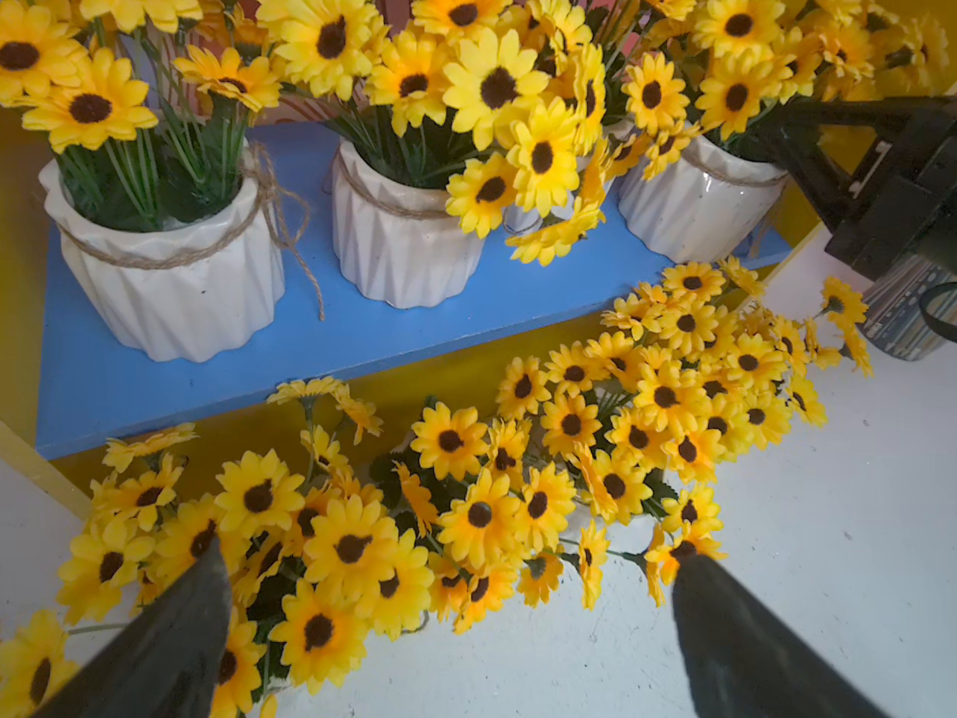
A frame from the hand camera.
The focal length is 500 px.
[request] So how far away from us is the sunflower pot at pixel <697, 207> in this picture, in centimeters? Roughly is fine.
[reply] ~32 cm
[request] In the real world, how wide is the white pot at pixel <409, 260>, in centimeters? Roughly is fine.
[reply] ~8 cm
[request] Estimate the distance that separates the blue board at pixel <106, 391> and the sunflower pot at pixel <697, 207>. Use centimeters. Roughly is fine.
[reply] ~35 cm
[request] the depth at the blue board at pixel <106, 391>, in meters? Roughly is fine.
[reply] ~0.23 m
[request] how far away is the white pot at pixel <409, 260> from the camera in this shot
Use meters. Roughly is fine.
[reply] ~0.26 m
